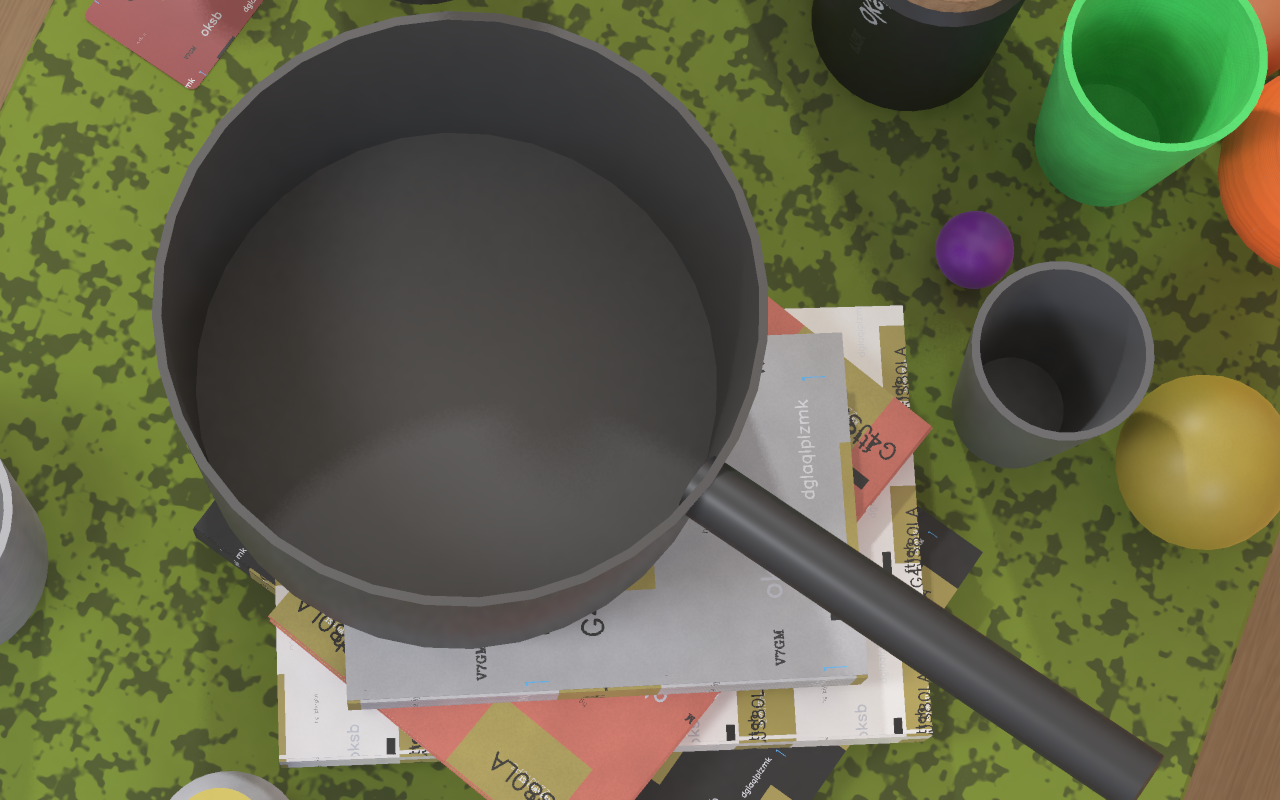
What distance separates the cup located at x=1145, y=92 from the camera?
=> 118cm
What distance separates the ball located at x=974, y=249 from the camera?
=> 114cm
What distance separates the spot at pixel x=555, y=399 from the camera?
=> 107cm
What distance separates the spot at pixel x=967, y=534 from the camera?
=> 115cm
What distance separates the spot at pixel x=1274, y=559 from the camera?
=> 183cm
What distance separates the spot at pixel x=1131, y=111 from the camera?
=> 119cm
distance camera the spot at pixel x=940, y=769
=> 112cm
